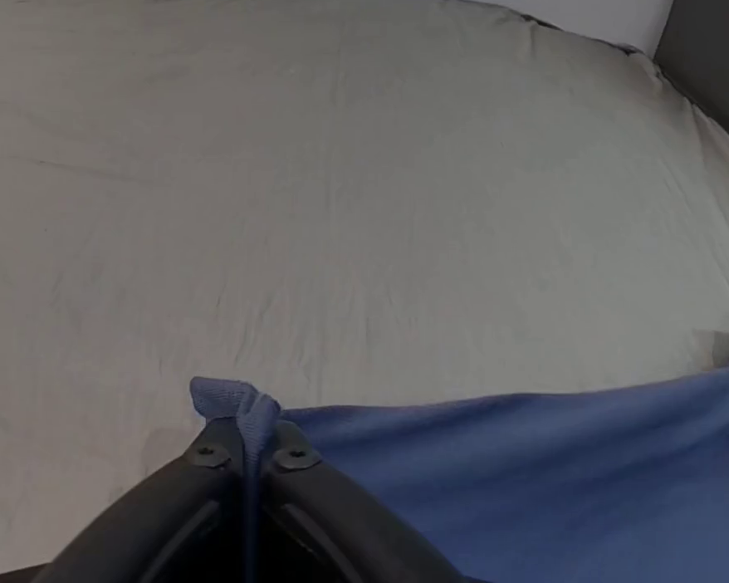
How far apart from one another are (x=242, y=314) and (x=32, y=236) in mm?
166

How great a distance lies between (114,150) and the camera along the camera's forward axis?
35.6cm

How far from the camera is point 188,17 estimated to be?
59.1 centimetres

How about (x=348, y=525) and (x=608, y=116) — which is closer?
(x=348, y=525)

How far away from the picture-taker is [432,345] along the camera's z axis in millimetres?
314

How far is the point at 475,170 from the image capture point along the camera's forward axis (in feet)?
1.535

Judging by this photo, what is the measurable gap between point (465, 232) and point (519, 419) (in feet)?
0.560

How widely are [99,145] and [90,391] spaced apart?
0.242 m

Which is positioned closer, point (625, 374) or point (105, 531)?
point (105, 531)

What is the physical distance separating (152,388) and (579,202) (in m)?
0.451

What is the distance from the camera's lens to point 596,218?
1.542ft

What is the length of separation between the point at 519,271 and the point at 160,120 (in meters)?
0.356

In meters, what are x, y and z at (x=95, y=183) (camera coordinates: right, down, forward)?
(-0.213, -0.083, 0.327)

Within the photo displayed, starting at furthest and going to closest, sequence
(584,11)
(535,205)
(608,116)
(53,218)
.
1. (584,11)
2. (608,116)
3. (535,205)
4. (53,218)

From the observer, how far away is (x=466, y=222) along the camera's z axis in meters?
0.407

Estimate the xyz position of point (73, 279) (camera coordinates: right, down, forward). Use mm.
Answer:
(-187, -3, 267)

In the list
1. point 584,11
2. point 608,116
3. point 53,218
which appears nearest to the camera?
point 53,218

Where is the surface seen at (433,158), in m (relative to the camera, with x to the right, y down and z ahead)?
(0.073, -0.131, 0.464)

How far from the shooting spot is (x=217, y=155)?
1.264ft

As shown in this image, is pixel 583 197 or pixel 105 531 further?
pixel 583 197

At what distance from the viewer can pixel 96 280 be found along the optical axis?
0.273 metres

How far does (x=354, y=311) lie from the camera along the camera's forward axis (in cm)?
31.5

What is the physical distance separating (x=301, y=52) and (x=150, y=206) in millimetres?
361
